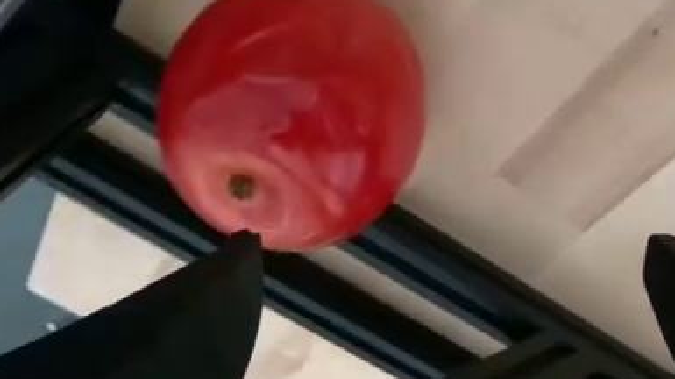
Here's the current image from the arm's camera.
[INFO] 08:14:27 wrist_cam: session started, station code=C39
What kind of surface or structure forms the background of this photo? The background is a pale, wood-like surface crossed by dark bars.
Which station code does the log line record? The log line records station code C39.
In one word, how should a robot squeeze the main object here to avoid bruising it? Gently
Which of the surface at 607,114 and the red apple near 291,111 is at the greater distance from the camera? the surface at 607,114
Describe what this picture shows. A shiny, round red object that looks like an apple is seen close up between the dark fingers of a gripper.
